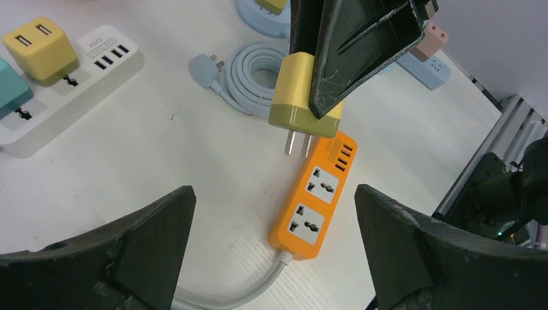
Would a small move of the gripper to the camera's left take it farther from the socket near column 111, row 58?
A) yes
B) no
B)
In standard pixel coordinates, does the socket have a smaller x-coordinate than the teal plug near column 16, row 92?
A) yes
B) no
B)
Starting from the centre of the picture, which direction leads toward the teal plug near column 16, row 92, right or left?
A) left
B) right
A)
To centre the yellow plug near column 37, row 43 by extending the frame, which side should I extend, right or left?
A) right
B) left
B)
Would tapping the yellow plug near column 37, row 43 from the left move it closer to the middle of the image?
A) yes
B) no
A)
